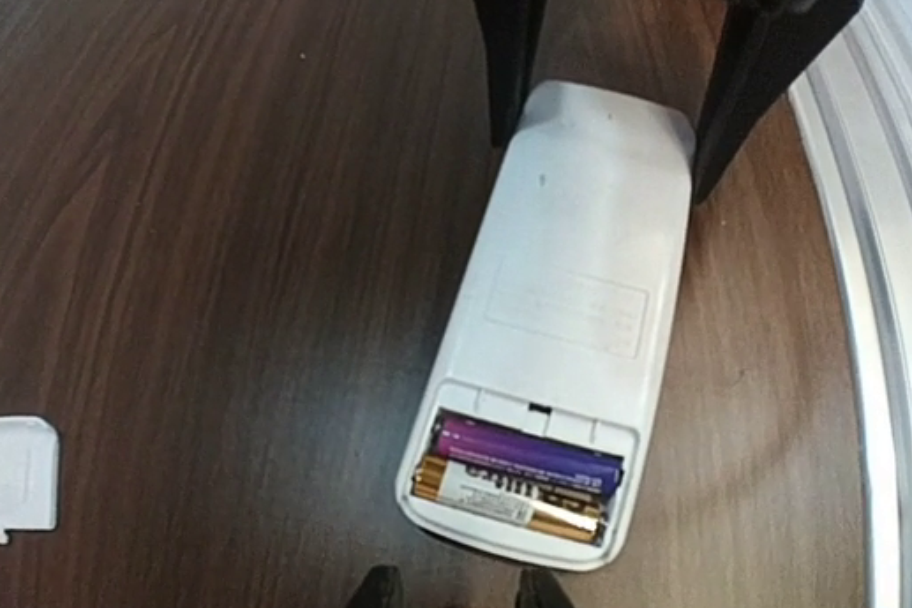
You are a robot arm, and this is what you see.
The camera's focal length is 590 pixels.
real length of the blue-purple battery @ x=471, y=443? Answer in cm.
About 4.4 centimeters.
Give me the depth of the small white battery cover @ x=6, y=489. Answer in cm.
About 14.7 centimeters.
